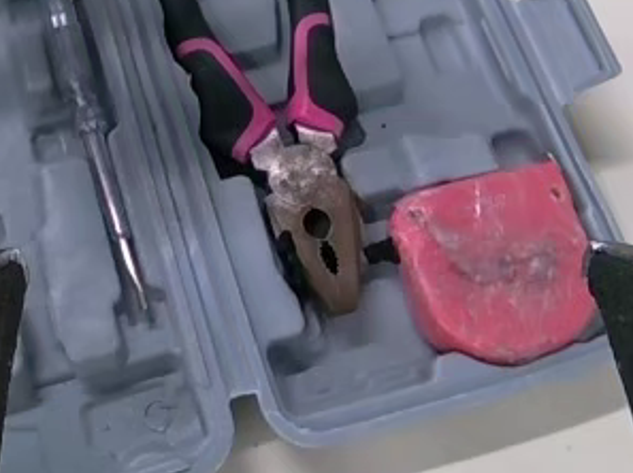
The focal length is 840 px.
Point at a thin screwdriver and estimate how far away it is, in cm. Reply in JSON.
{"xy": [94, 152], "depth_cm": 26.0}
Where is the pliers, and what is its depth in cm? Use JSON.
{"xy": [258, 107], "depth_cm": 26.2}
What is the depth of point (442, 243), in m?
0.25
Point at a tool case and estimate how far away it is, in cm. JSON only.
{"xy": [171, 422], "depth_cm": 22.9}
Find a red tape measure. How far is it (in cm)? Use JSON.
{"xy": [489, 258], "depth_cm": 24.4}
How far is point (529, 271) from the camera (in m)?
0.24
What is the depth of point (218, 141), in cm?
26.2
